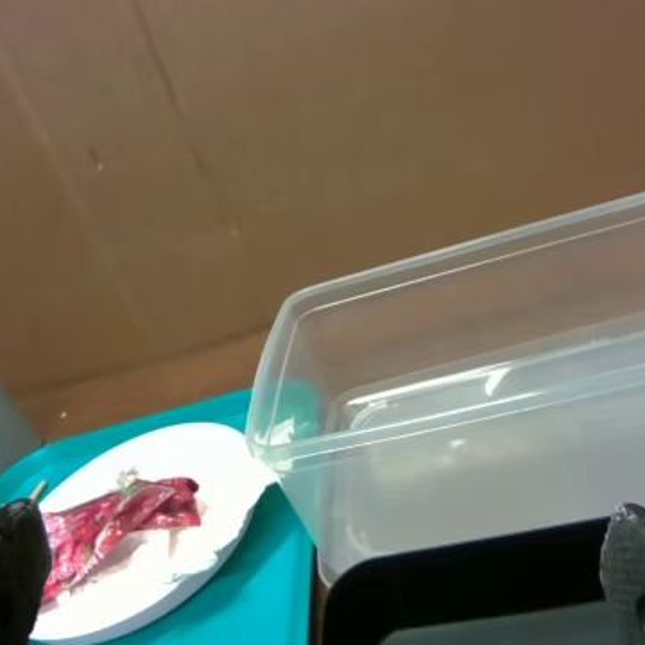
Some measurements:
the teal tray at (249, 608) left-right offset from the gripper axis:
4 centimeters left
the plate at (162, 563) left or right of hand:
left
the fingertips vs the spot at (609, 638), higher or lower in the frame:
higher
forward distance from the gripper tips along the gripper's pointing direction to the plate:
19 centimeters
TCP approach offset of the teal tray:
15 centimeters
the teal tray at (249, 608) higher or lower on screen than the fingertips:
lower
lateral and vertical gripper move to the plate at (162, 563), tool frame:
10 centimeters left, 21 centimeters down
